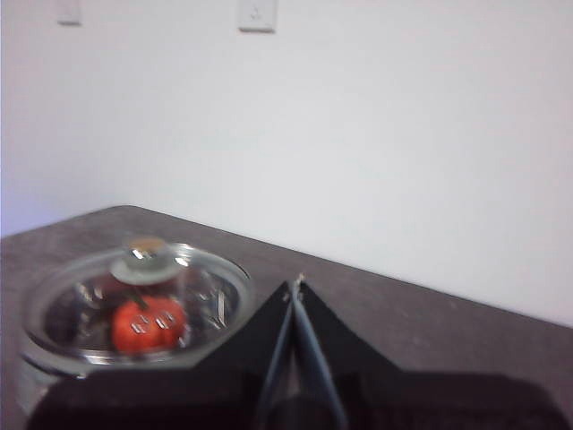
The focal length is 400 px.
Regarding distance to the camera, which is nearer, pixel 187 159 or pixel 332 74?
pixel 332 74

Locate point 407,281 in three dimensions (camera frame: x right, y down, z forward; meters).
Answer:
(0.234, 0.140, 0.831)

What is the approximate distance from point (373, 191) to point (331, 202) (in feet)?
0.32

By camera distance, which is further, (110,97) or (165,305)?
(110,97)

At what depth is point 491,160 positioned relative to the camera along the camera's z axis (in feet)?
2.27

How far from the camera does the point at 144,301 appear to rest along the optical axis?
0.46 m

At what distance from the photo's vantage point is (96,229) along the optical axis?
94.9cm

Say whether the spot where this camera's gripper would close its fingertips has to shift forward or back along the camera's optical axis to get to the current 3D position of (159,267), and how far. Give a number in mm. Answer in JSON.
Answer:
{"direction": "forward", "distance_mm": 308}

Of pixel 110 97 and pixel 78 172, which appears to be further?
pixel 78 172

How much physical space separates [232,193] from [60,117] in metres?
0.57

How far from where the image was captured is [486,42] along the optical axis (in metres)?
0.65

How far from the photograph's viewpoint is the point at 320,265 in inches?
34.02

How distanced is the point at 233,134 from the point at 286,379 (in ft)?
2.75

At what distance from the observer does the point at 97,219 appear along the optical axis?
39.87 inches

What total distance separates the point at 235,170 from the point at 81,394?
2.951 ft

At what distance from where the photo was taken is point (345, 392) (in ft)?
0.22

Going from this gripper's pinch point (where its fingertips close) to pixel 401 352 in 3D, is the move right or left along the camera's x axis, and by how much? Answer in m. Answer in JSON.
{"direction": "right", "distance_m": 0.161}

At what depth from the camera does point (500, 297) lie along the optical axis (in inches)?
29.68

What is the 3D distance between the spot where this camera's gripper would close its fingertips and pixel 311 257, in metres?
0.77

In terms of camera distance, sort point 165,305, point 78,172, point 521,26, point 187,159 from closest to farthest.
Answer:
point 165,305
point 521,26
point 187,159
point 78,172

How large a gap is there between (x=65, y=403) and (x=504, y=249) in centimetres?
78.7

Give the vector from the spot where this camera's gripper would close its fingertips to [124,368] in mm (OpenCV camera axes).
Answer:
(-147, 109, 220)

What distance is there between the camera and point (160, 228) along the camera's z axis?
0.99 metres

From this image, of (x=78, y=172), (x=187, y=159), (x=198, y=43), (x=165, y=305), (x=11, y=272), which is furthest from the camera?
(x=78, y=172)

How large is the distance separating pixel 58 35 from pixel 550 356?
4.174ft

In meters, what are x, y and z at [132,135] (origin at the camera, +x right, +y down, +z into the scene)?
(-0.416, -0.201, 1.042)

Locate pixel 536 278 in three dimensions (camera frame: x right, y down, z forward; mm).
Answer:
(428, 114, 715)
